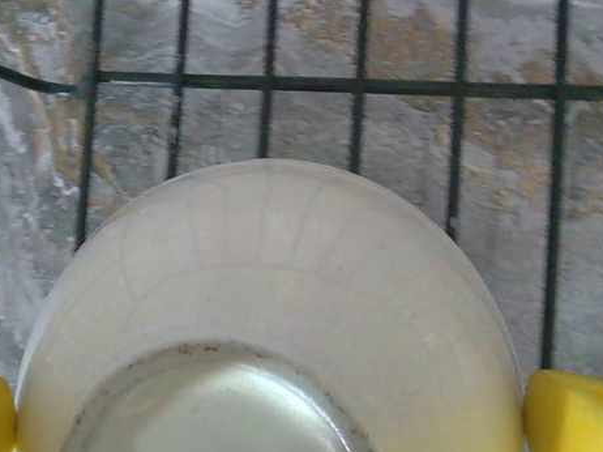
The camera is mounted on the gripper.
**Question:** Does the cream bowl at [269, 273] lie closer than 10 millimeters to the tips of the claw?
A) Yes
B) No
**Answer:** B

